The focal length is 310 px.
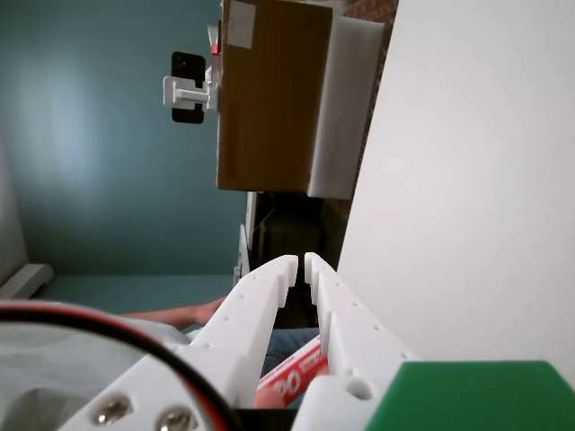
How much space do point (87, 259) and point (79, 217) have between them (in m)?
0.582

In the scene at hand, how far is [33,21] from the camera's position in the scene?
9.257 ft

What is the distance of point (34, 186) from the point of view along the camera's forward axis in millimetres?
3427

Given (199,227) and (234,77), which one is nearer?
(234,77)

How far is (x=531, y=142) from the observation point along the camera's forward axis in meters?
0.205

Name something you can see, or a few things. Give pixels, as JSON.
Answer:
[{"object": "red marker", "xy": [294, 373]}]

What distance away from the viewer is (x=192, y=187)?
12.008 ft

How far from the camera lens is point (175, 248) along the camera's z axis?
4.020m

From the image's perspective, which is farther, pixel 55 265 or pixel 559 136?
pixel 55 265

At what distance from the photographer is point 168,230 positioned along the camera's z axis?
12.770 ft

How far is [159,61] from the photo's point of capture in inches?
120.61

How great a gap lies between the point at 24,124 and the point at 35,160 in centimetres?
37.4

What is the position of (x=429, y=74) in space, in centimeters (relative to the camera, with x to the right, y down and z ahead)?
(14.7, -14.8, 32.0)

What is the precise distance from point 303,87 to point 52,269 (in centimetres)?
433.8

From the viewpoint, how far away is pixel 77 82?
3044 mm

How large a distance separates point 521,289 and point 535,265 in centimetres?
2.0

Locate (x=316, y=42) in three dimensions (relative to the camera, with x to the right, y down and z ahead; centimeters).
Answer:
(8.6, -49.4, 87.3)

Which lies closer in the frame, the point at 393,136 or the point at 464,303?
the point at 464,303
